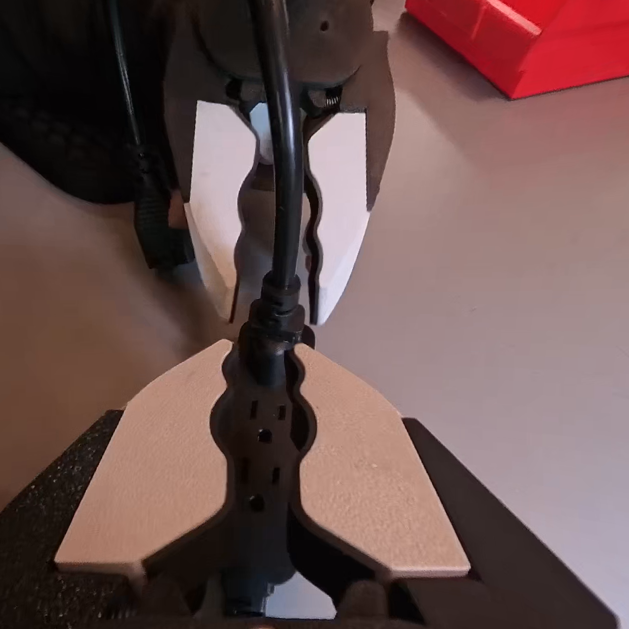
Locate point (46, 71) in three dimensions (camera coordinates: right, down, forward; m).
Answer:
(-0.184, -0.160, 0.277)

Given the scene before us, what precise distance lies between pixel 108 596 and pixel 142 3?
0.290m

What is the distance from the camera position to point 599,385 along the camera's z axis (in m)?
0.241

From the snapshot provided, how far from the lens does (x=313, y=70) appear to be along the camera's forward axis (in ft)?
0.604

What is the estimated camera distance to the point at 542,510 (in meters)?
0.192

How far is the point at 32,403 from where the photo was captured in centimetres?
17.9

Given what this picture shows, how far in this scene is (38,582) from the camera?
1.97 inches

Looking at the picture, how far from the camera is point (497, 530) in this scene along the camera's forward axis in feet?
0.223

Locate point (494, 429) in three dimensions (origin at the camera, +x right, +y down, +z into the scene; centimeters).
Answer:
(9.1, 6.3, 21.4)

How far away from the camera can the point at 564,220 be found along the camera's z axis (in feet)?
1.068

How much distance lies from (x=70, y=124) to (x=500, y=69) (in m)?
0.361

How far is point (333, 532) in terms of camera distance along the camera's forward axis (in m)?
0.064

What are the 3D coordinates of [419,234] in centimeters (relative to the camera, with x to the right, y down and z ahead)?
(6.7, -4.9, 29.6)

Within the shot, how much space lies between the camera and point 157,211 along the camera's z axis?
0.222m
